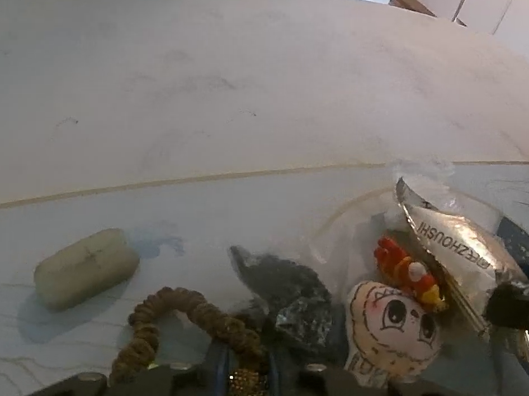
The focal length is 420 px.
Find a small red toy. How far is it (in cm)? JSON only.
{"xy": [401, 264], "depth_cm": 18.9}
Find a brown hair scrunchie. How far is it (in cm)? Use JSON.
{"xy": [170, 311], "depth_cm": 18.1}
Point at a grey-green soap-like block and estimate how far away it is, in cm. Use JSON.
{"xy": [86, 267], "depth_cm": 18.1}
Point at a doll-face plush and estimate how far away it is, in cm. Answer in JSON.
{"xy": [393, 323], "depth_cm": 17.1}
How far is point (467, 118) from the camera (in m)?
0.339
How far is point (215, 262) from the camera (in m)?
0.211
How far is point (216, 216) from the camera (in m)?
0.226
